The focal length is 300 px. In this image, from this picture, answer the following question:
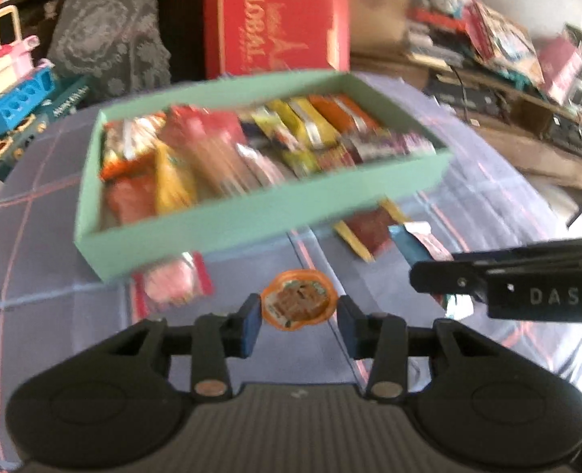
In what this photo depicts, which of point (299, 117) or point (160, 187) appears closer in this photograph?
point (160, 187)

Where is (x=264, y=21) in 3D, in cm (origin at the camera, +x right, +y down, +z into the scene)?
(-6.3, -48.3, 54.8)

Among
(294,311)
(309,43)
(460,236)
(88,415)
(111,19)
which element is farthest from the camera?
(111,19)

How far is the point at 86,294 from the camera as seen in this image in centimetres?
21.6

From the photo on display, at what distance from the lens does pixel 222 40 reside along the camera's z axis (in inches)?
21.83

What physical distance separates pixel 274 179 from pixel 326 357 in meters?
0.161

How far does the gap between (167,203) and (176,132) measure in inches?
5.26

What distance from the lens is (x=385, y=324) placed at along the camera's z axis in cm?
9.3

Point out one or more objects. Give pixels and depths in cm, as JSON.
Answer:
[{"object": "orange jelly cup", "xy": [297, 304], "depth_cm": 14.8}, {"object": "pink candy packet", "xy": [171, 284], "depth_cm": 22.1}, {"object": "green box", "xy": [229, 227], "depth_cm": 24.0}]

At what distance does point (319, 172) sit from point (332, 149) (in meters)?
0.086

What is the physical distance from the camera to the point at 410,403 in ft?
0.181

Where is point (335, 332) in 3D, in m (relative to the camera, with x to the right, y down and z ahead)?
(0.033, 0.073, 0.216)

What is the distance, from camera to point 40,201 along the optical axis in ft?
0.925

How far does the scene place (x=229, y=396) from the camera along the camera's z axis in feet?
0.196

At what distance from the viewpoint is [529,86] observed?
734mm

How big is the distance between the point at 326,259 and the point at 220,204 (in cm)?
10.3

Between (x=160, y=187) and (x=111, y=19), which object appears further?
(x=111, y=19)

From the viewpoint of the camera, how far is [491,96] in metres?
0.867
